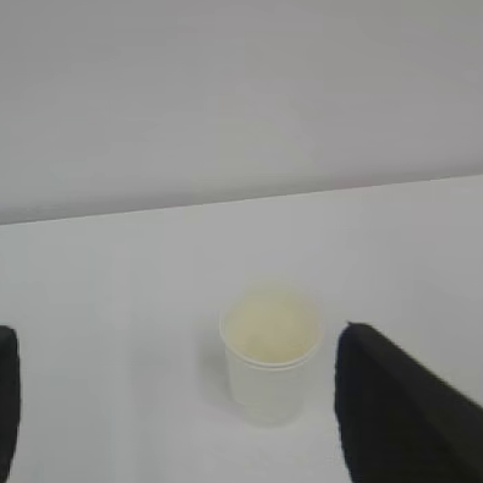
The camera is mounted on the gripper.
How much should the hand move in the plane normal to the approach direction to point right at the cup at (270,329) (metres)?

right 0.072, down 0.164

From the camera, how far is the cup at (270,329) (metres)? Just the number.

0.442

